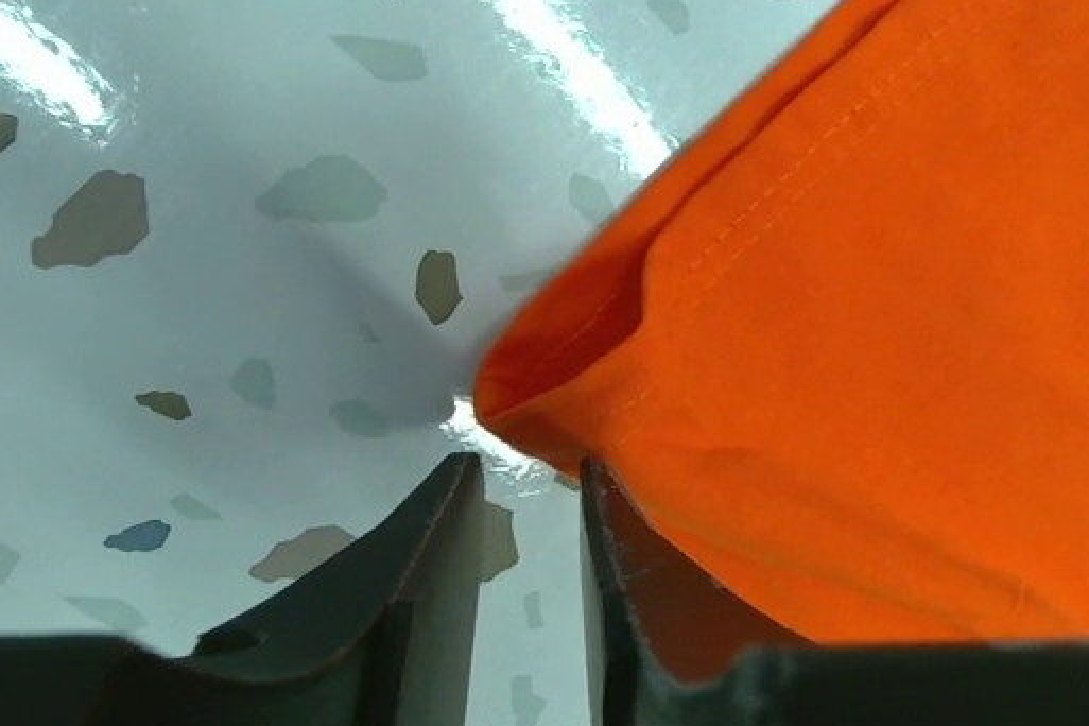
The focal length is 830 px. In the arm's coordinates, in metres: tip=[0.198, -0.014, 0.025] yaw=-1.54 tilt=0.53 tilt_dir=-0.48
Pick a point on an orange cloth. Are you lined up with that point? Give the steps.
Orange cloth: at (896, 353)
Where the gripper would land: (511, 437)
Gap right in the picture ≈ 0.089 m
Gap up in the picture ≈ 0.006 m
Picture right, in the arm's axes = (cos(yaw), sin(yaw)) = (cos(-1.54), sin(-1.54)) = (0.031, -1.000)
Picture up, in the arm's axes = (-sin(yaw), cos(yaw)) = (1.000, 0.031)
Move = gap right × picture right + gap up × picture up = 0.089 × (0.031, -1.000) + 0.006 × (1.000, 0.031) = (0.009, -0.089) m
New position = tip + move = (0.198, -0.014) + (0.009, -0.089) = (0.207, -0.103) m
Length of the move = √(0.009² + (-0.089)²) = 0.089 m
Lined up (within 0.02 m)? 0.089 ≥ 0.02, so no
